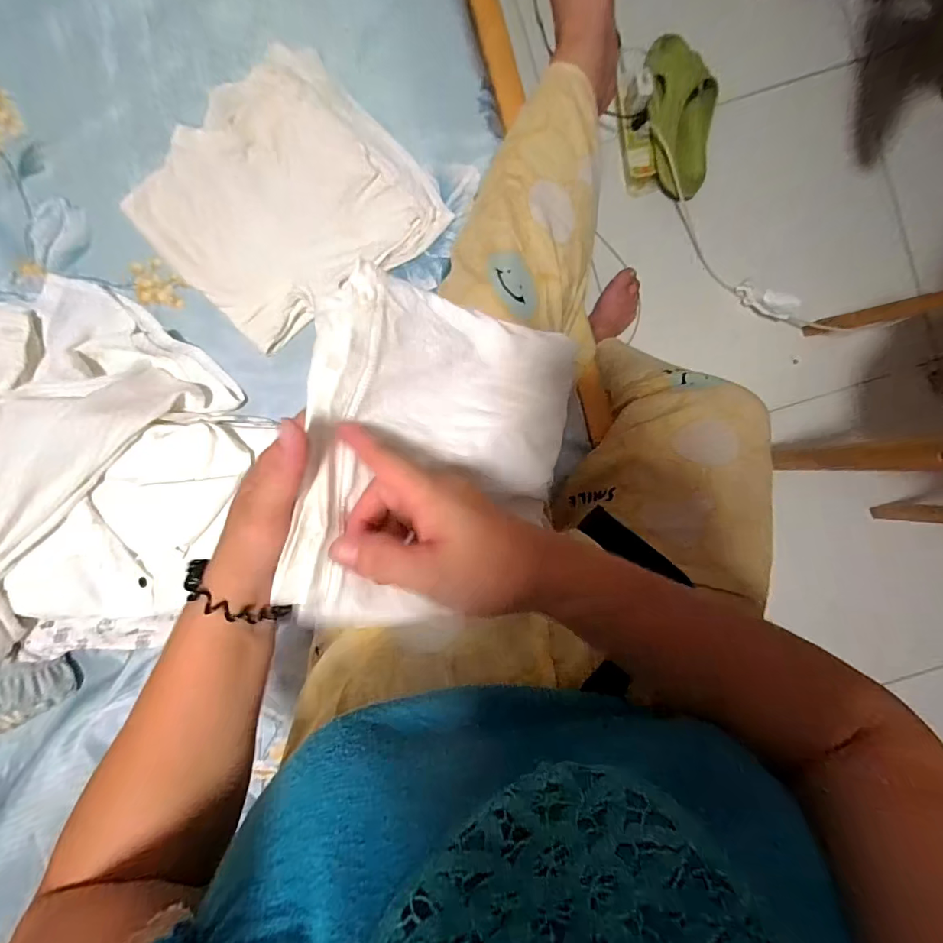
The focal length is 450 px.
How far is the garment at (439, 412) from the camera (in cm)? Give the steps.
Edges: (376, 268), (317, 627)
Actual span across the view ~ 25.6 cm
Span in the image = sqrt((376 - 317)**2 + (627 - 268)**2) = 364 px
Distance = focal length * actual span / span in the image = 450 * 25.6 / 364 = 31.6 cm
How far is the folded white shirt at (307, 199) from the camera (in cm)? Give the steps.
Edges: (217, 86), (391, 269)
Actual span across the view ~ 28.3 cm
Span in the image = sqrt((391 - 217)**2 + (269 - 86)**2) = 253 px
Distance = focal length * actual span / span in the image = 450 * 28.3 / 253 = 50.3 cm
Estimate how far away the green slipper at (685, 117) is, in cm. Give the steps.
Edges: (680, 35), (686, 200)
Actual span across the view ~ 29.5 cm
Span in the image = sqrt((686 - 680)**2 + (200 - 35)**2) = 165 px
Distance = focal length * actual span / span in the image = 450 * 29.5 / 165 = 80.5 cm
